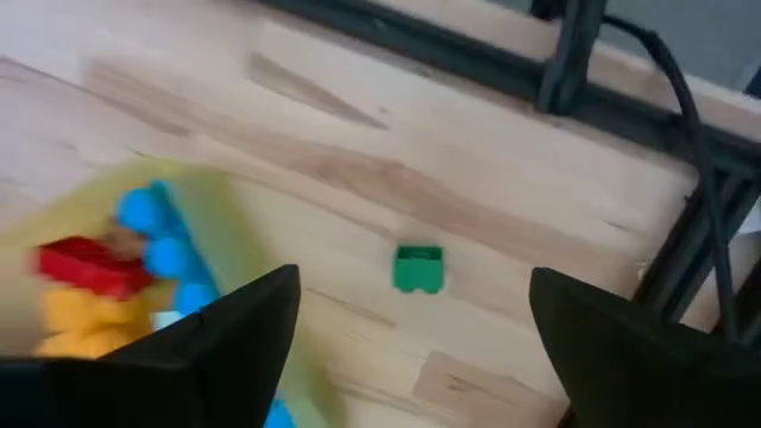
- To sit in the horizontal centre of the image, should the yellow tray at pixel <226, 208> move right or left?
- right
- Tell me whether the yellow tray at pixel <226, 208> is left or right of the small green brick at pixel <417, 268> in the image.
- left
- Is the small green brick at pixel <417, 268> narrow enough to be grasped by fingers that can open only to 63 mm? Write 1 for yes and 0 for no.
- 1
